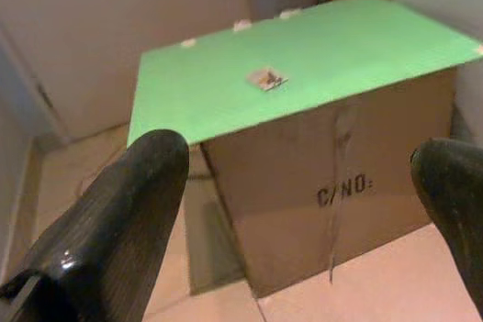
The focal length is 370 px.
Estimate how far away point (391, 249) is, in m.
0.90
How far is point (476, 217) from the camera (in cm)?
7.5
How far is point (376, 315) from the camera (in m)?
0.79
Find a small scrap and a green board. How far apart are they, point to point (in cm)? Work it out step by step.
Small scrap: pixel (265, 77), depth ≈ 66.1 cm
Green board: pixel (300, 68), depth ≈ 66.9 cm
Gap across the image ≈ 6.5 cm
Depth gap = 66.9 - 66.1 = 0.8 cm
Total distance = √(gap across the image² + depth gap²) = √(6.5² + 0.8²) = 6.5 cm
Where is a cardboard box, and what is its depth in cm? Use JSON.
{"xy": [348, 178], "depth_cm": 74.0}
